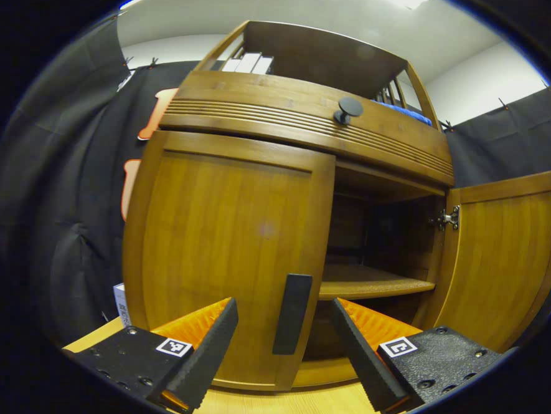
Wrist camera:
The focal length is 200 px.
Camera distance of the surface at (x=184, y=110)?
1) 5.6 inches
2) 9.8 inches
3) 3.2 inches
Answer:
2
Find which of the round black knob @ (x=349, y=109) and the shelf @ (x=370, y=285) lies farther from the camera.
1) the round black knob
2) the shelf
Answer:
2
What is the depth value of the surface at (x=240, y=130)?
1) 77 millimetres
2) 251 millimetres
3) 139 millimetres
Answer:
2
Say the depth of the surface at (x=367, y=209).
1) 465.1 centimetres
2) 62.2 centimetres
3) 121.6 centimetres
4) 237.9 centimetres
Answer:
2
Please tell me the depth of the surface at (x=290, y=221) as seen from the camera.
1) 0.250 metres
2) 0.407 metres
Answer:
1
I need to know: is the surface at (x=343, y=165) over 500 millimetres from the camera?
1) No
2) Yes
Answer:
1
